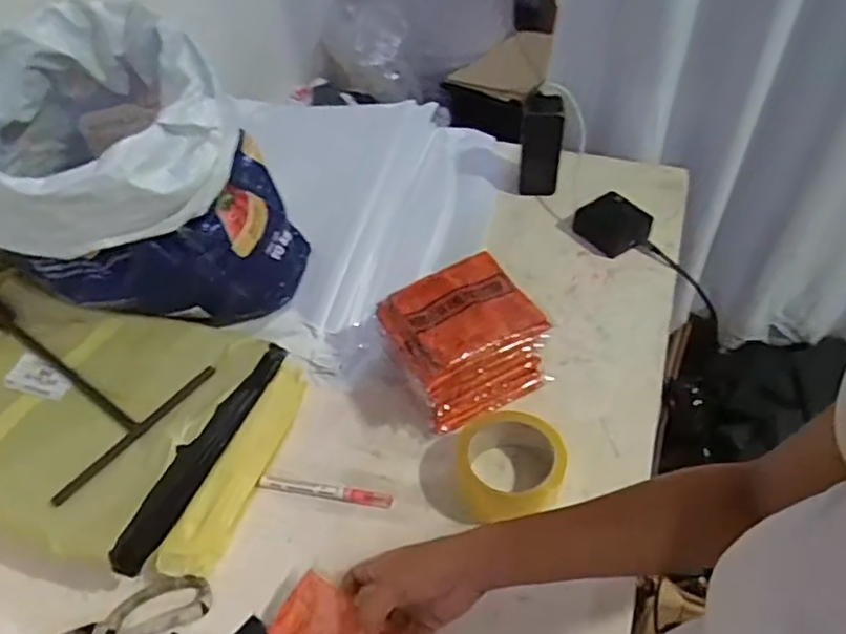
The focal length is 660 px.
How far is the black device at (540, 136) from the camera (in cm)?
90.4
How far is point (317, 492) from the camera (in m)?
0.64
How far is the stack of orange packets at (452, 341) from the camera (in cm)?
69.6
